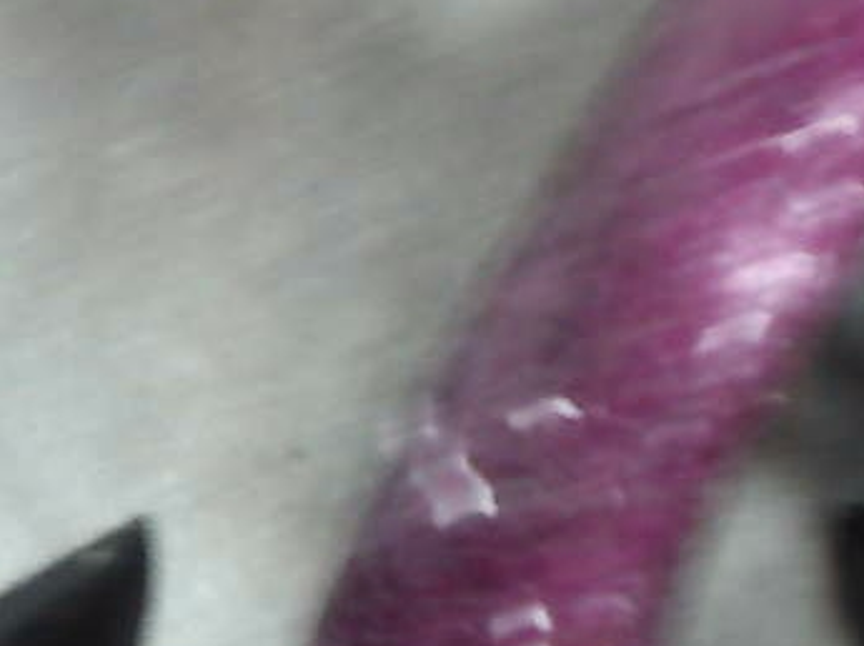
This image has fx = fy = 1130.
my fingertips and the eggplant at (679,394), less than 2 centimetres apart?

No.

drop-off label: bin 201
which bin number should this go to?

it should go to bin 201.

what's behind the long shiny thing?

there's a blurry, pale greyish background behind it.

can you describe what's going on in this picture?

it's a blurry close-up of a long, glossy purple object running diagonally across a pale grey background. dark gripper tips poke in at the lower left and the right edge. bright glints of light show on the purple surface.

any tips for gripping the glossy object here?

close the jaws gently across its narrow side, since the smooth surface could be slippery.

